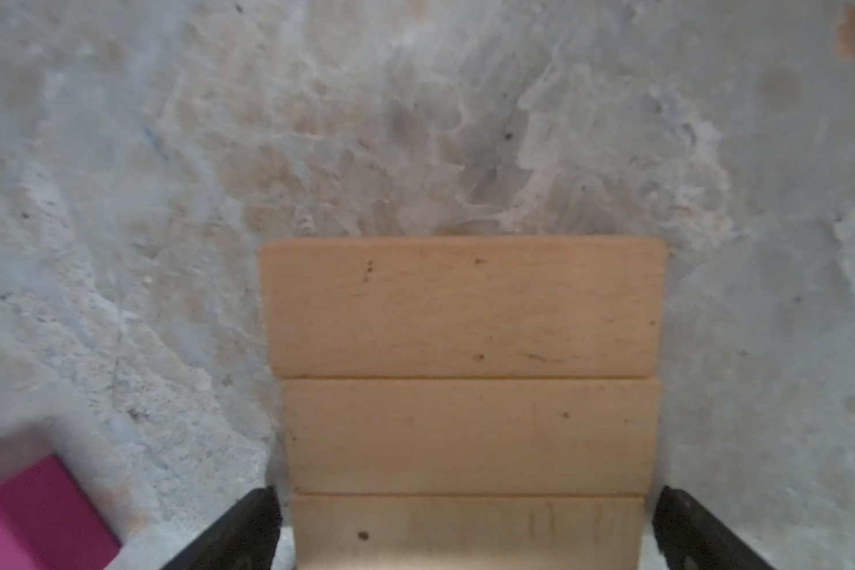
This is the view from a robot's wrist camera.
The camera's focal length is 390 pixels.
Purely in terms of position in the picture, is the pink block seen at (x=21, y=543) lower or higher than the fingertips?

lower

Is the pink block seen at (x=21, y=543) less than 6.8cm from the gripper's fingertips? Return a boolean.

false

